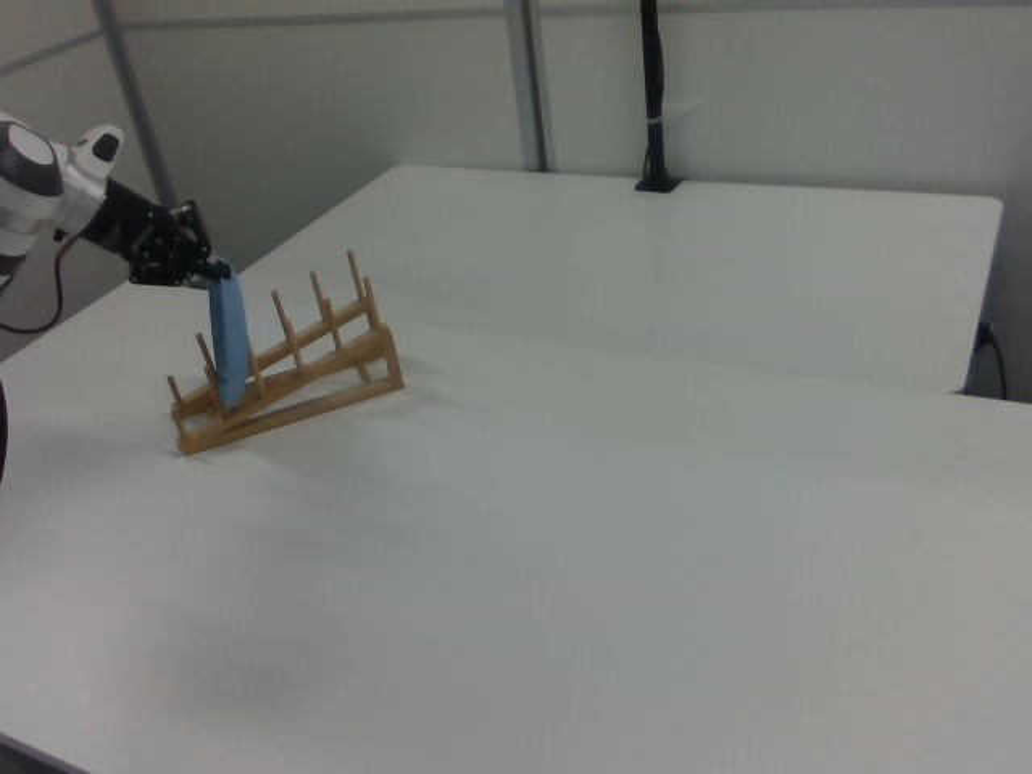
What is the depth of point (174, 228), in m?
1.149
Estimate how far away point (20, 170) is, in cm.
93.9
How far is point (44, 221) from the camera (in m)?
0.980
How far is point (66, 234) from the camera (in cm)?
108.6
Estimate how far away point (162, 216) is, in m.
1.134
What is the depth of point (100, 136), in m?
1.081
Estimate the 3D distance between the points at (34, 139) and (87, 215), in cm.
10.2
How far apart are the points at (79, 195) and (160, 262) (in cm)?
13.3
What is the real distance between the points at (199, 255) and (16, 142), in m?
0.262
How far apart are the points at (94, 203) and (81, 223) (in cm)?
2.6
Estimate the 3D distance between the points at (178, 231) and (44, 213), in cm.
19.8
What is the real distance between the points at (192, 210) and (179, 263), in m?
0.073
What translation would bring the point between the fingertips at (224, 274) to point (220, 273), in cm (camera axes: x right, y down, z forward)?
-0.1, 0.0, -1.7
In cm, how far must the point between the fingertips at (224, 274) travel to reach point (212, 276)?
2.1
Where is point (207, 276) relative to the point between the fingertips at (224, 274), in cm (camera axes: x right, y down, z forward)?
-1.6, 0.4, -1.9
